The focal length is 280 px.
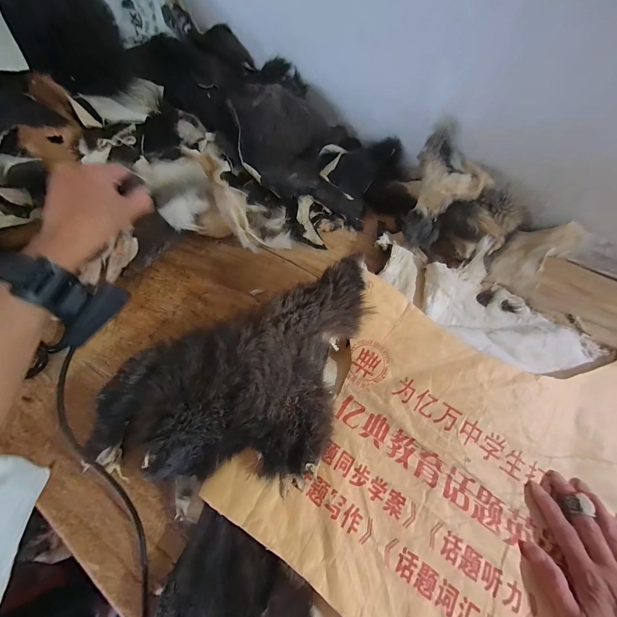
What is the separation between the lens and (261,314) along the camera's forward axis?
0.337 m

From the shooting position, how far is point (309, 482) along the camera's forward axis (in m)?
0.294

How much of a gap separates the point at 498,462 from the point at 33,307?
0.477 m

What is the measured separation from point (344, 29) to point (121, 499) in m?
0.764

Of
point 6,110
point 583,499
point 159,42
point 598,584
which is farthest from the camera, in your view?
point 159,42

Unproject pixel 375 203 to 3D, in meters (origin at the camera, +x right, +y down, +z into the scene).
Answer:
(0.124, -0.195, 0.513)

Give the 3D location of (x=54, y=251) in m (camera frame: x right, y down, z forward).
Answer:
(-0.216, -0.049, 0.235)

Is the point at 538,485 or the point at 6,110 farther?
the point at 6,110

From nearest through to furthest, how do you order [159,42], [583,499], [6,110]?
1. [583,499]
2. [6,110]
3. [159,42]

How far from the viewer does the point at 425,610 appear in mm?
249

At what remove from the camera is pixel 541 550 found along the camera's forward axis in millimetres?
266

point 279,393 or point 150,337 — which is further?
point 150,337

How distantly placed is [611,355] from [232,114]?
0.677m

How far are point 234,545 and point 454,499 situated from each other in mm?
225

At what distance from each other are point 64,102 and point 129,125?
85 mm

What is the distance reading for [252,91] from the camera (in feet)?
1.555

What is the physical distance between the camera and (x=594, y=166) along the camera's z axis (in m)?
0.381

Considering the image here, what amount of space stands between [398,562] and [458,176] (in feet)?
1.590

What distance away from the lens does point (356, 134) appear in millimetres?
537

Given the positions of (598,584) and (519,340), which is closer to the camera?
(598,584)

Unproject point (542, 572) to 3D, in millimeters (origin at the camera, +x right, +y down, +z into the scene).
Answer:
(220, 248, 259)

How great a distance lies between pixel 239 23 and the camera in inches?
20.04

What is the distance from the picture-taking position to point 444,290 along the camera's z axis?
40.3 cm
